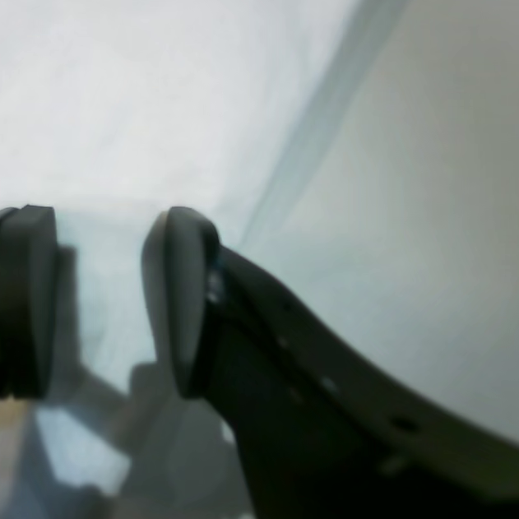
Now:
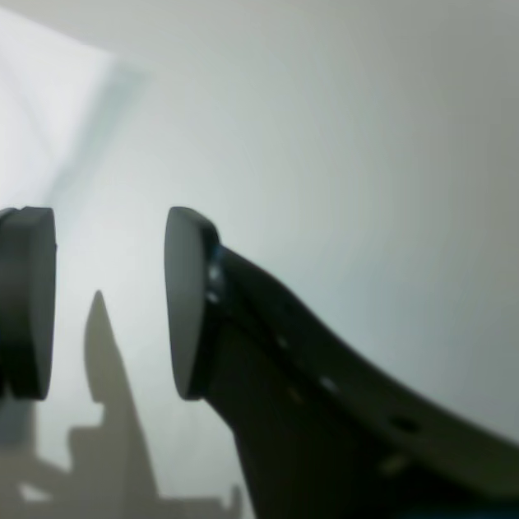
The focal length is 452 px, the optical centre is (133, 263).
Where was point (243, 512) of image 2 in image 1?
hidden
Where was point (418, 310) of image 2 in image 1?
out of view
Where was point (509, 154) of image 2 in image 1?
out of view
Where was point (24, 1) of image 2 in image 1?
out of view
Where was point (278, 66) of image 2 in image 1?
out of view
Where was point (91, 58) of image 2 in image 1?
out of view
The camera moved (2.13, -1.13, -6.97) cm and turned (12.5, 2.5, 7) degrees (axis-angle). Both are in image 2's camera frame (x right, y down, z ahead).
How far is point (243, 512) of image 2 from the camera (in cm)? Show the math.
Same point in image 1: hidden, so can't triangulate
Estimated depth ≈ 19.1 cm
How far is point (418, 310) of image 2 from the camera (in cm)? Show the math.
Same point in image 1: out of view, so can't triangulate
Estimated depth ≈ 21.8 cm
